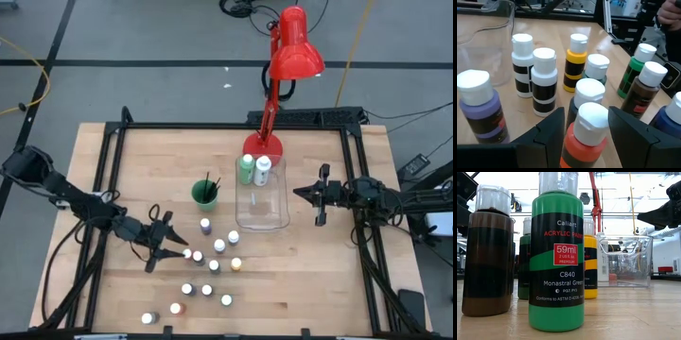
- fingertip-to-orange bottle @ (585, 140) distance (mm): 22
